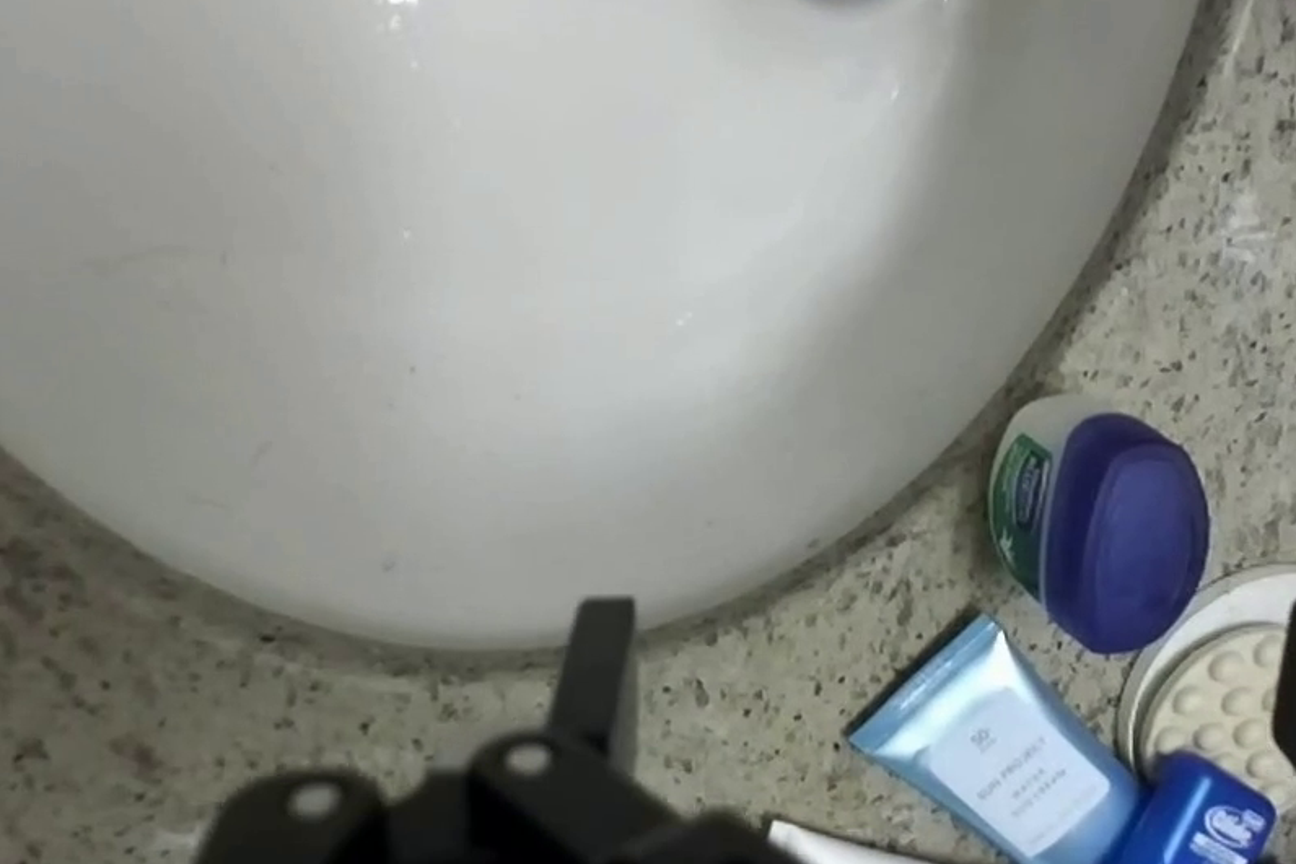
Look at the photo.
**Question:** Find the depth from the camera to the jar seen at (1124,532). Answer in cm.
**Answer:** 27.2 cm

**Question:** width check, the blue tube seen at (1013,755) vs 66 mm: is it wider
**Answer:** no

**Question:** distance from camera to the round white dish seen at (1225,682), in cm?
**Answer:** 34.7 cm

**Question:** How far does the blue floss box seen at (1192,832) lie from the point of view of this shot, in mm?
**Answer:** 342 mm

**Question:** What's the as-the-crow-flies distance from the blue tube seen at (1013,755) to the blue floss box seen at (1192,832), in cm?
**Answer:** 5.7 cm

